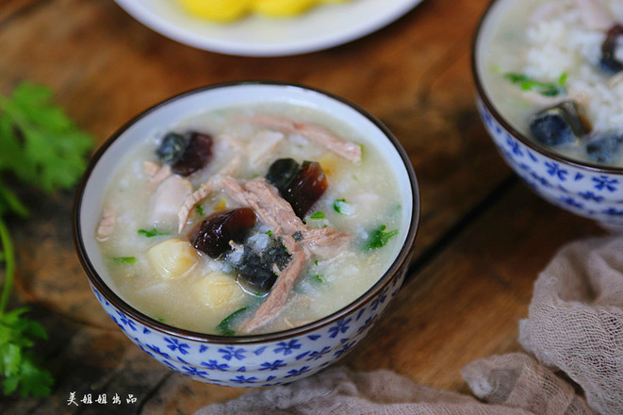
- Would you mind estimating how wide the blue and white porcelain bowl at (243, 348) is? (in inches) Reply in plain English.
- The physical width of the blue and white porcelain bowl at (243, 348) comes out to 4.3 in.
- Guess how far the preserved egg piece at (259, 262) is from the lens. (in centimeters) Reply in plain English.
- The preserved egg piece at (259, 262) sits 36.7 cm from the camera.
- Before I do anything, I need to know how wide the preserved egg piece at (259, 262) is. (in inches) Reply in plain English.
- Side to side, the width of the preserved egg piece at (259, 262) is about 0.8 in.
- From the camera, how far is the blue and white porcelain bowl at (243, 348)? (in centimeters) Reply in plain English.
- The estimated depth of the blue and white porcelain bowl at (243, 348) from the camera is 33.9 cm.
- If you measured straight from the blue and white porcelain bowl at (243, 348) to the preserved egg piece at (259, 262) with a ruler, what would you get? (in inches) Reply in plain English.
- The Euclidean distance from the blue and white porcelain bowl at (243, 348) to the preserved egg piece at (259, 262) measures 1.5 in.
